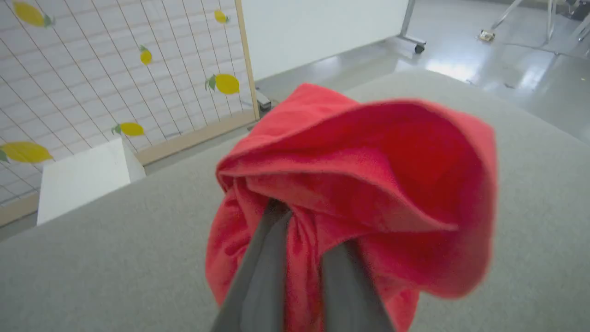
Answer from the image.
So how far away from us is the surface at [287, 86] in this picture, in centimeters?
118.7 centimeters.

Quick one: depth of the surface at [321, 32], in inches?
43.5 inches.

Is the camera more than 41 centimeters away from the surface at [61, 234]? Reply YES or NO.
NO.

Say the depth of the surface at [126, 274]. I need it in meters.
0.222 meters.

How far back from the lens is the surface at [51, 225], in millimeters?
275 millimeters.

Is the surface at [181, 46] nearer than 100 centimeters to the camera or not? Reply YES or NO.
YES.

